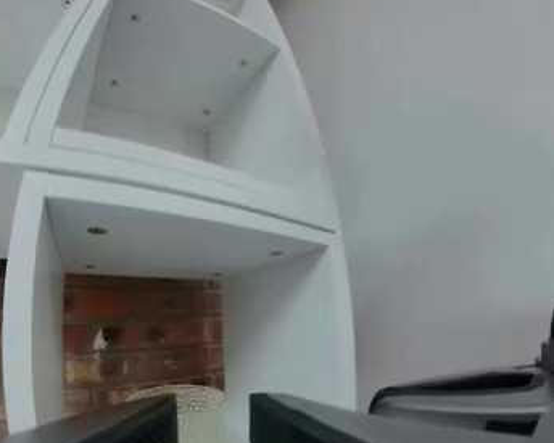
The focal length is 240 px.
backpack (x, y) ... not found
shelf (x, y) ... <31, 322>
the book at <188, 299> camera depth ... no book in this image
